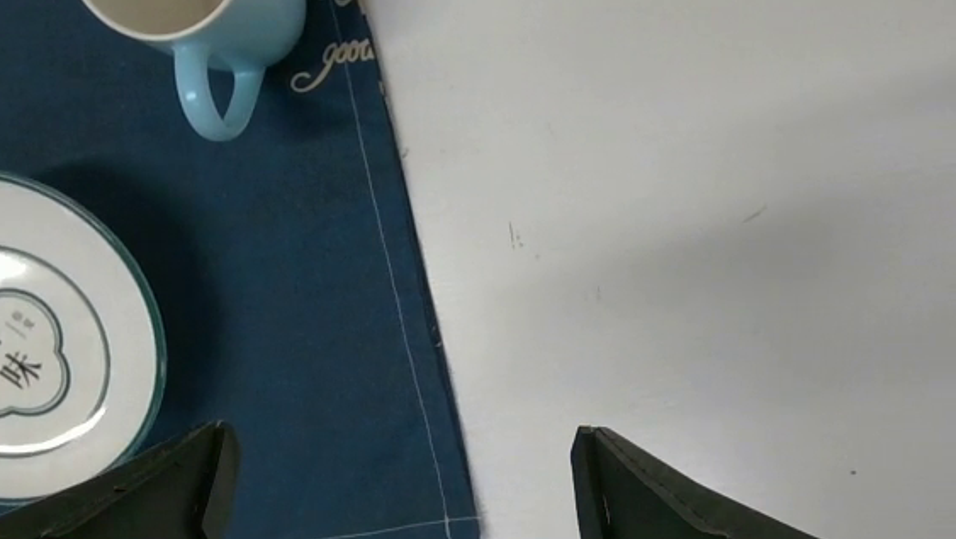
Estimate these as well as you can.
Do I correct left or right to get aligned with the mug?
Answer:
left
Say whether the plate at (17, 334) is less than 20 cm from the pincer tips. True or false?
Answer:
False.
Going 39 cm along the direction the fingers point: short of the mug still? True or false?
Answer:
False.
